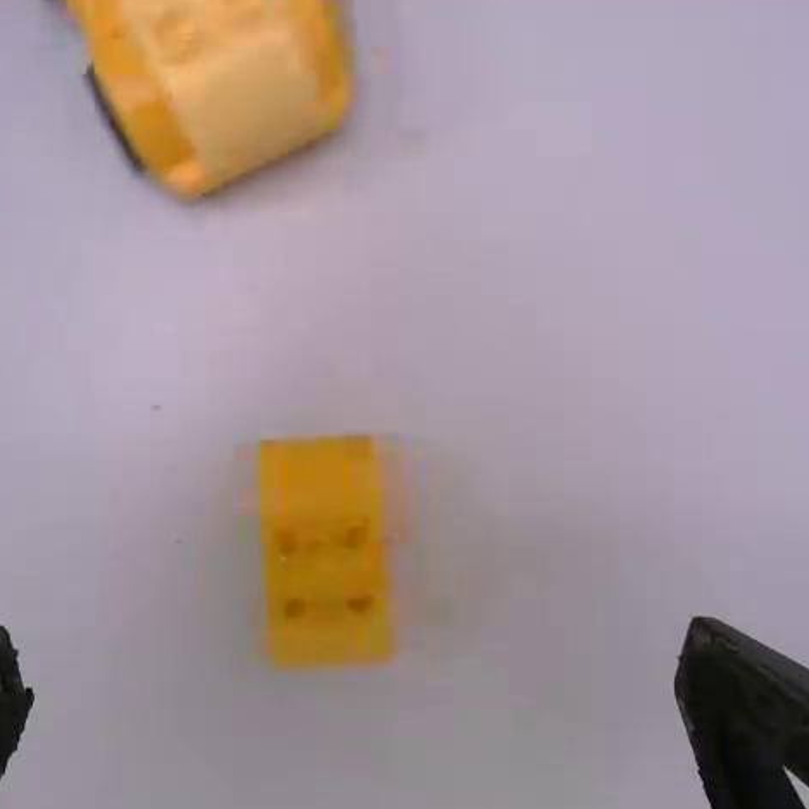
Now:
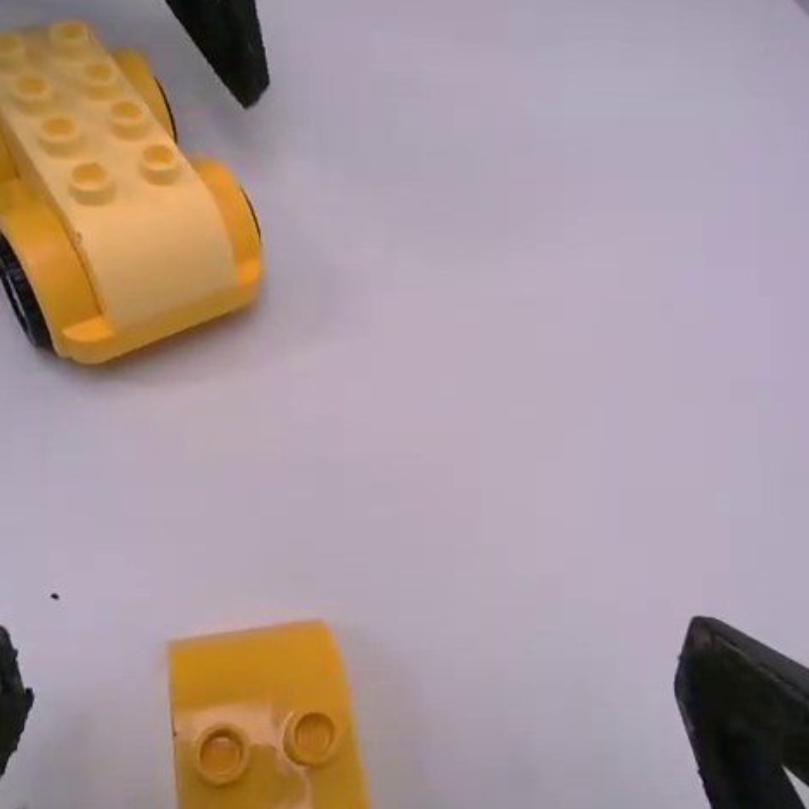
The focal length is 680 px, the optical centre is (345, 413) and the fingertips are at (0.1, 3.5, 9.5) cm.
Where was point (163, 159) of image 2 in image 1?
[246, 0]
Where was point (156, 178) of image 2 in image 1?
[238, 22]
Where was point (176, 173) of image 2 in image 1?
[259, 13]
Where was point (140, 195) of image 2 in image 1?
[223, 45]
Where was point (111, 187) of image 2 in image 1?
[194, 41]
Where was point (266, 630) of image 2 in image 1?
[322, 443]
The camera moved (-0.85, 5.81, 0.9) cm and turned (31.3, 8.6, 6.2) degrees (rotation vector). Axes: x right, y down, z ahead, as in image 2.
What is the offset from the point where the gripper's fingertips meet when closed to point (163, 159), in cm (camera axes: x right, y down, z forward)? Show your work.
Same point in image 1: (246, 0)
Lens distortion: small
Corrected for the turn = (246, 0) rotated by (-31.3, -8.6, -6.2) degrees = (138, 424)
Disparity in y = 424 − 159 = 265 px
Pixels from centre = 424 − 413 = 11 px
Depth = (focal length × move down − pixels from centre × move ahead) / disparity = (680 × 5.81 − 11 × 0.9) / 265 = (3950.8 − 9.9) / 265 = 3940.9 / 265 = 14.9 cm
Right of the camera = (x − centre x) × depth / focal length = (163 − 345) × 14.9 / 680 = -4.0 cm
Down from the camera = (y − centre y) × depth / focal length = (159 − 413) × 14.9 / 680 = -5.6 cm
From the fingertips = (right, down, depth) − fingertips = (-4.0, -5.6, 14.9) − (0.1, 3.5, 9.5) = (-4.1, -9.1, 5.4) cm
Is that point where the fingertips would close? no
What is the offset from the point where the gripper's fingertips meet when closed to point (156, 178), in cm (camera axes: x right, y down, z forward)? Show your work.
Same point in image 1: (238, 22)
Lens distortion: small
Corrected for the turn = (238, 22) rotated by (-31.3, -8.6, -6.2) degrees = (131, 441)
Disparity in y = 441 − 178 = 263 px
Pixels from centre = 441 − 413 = 28 px
Depth = (focal length × move down − pixels from centre × move ahead) / disparity = (680 × 5.81 − 28 × 0.9) / 263 = (3950.8 − 25.2) / 263 = 3925.6 / 263 = 14.9 cm
Right of the camera = (x − centre x) × depth / focal length = (156 − 345) × 14.9 / 680 = -4.1 cm
Down from the camera = (y − centre y) × depth / focal length = (178 − 413) × 14.9 / 680 = -5.1 cm
From the fingertips = (right, down, depth) − fingertips = (-4.1, -5.1, 14.9) − (0.1, 3.5, 9.5) = (-4.2, -8.6, 5.4) cm
Is that point where the fingertips would close? no
